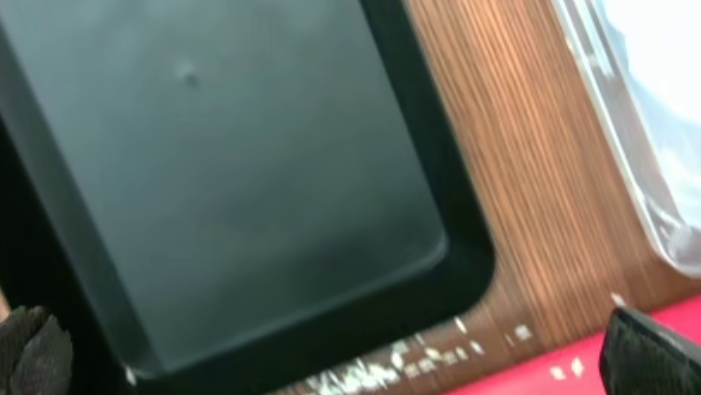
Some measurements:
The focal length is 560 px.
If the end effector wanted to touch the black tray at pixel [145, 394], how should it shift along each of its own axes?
left 0.086 m / down 0.146 m / forward 0.107 m
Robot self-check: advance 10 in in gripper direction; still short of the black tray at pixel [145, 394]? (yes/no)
no
